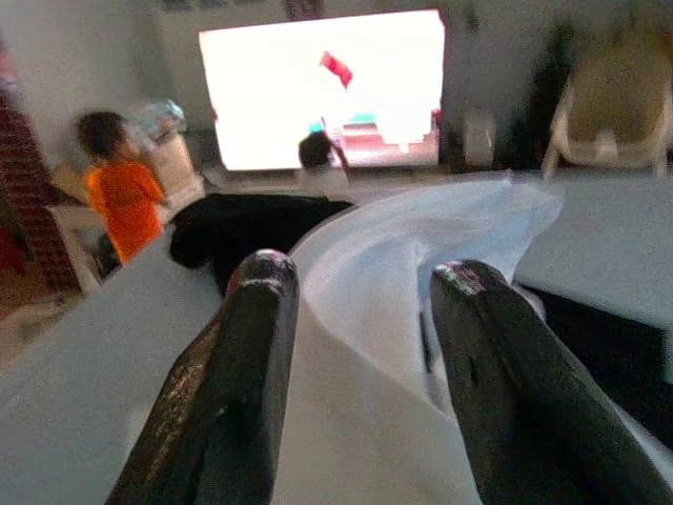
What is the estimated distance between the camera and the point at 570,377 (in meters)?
0.061

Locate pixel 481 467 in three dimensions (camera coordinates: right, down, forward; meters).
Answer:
(0.024, 0.037, 0.074)

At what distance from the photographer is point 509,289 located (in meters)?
0.079

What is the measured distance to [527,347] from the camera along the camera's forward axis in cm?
6.4

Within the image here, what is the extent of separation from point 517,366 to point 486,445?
0.72 inches

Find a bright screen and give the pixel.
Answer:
(314, 84)

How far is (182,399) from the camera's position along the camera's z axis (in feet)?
0.197

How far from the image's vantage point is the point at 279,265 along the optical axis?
93 mm

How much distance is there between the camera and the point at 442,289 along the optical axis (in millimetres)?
97

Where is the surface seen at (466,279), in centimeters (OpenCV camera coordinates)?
(2.6, 0.6, 8.7)

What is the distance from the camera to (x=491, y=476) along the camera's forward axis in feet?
0.229

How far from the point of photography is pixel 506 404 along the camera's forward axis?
0.064m

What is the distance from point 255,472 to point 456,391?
44 millimetres
